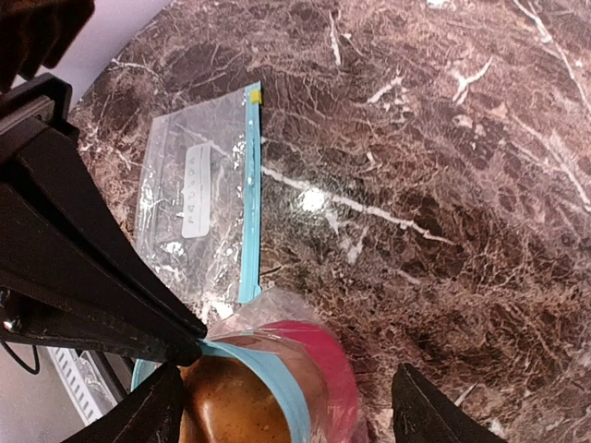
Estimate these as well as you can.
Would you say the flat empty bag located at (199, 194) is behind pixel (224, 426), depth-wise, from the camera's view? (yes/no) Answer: yes
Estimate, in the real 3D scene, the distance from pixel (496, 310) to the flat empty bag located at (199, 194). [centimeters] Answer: 25.1 centimeters
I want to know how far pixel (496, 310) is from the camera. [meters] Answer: 0.171 meters
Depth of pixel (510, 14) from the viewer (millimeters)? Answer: 221 millimeters
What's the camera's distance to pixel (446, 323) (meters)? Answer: 0.180 meters
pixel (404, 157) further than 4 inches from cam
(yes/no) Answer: yes
